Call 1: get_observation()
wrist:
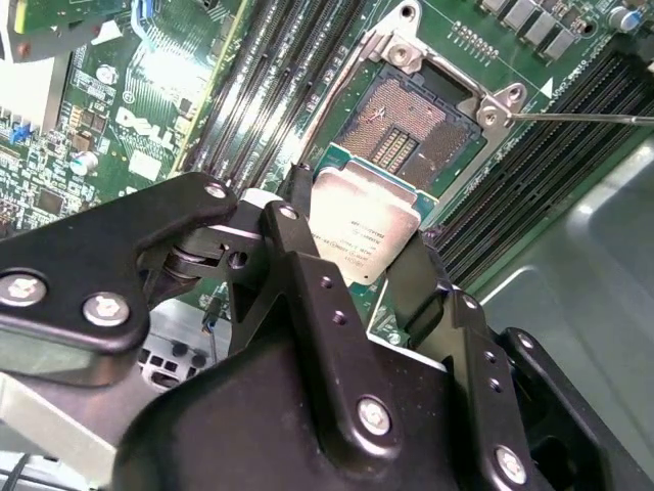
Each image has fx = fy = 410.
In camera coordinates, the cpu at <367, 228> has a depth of 147mm.
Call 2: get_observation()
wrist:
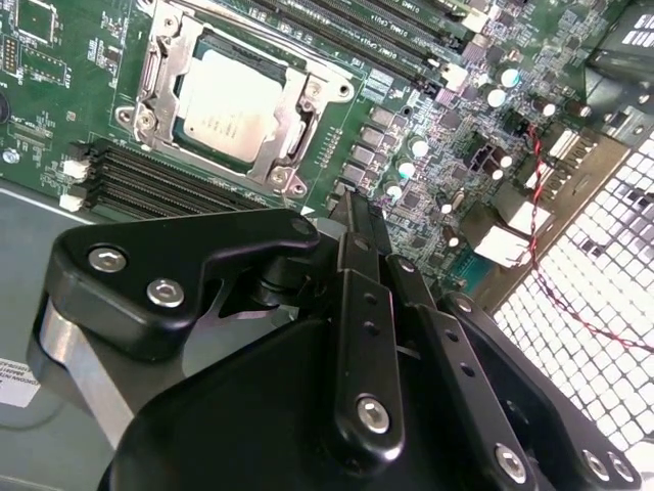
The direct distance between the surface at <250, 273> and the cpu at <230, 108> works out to 111mm.
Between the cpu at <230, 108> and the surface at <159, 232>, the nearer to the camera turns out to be the surface at <159, 232>.
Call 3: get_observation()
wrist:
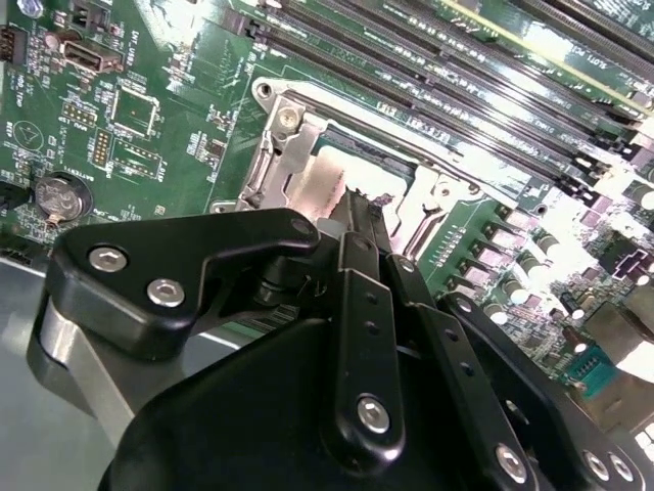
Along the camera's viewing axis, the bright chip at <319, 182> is 164mm out.
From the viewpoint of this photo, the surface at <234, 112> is 159mm away.
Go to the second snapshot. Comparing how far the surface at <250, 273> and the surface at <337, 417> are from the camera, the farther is the surface at <250, 273>.
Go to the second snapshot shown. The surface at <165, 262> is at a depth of 78mm.
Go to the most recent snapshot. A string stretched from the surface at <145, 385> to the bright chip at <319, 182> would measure 111mm.
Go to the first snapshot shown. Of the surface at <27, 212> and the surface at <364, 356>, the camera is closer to the surface at <364, 356>.
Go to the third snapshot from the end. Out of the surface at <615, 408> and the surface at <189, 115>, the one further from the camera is the surface at <189, 115>.
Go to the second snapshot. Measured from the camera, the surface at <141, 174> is 215mm away.
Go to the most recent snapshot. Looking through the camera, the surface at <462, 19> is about 139mm away.
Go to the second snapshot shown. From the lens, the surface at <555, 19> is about 175mm away.
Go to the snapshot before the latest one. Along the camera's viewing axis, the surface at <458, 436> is 69mm out.
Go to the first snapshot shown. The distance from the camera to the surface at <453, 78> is 162mm.
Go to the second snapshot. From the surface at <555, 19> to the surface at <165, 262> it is 192mm.
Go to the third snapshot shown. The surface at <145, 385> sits 68mm from the camera.
